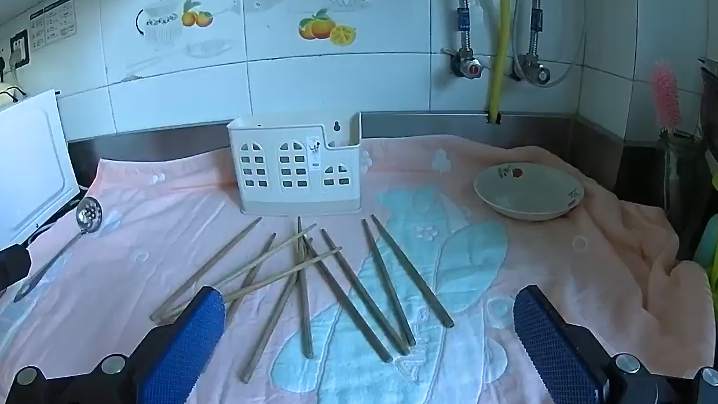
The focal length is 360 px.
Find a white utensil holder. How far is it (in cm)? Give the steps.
Location: (297, 165)
Edge pixels: (235, 167), (359, 161)
Apparent size = √((359 − 235)² + (167 − 161)²) = 124 px
Real size ≈ 18.7 cm
Depth = focal length × real size ÷ apparent size = 360 × 18.7 ÷ 124 = 54.3 cm
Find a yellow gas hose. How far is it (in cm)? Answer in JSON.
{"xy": [504, 29], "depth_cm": 54.6}
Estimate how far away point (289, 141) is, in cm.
48.5
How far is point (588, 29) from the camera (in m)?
0.554
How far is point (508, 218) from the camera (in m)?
0.507
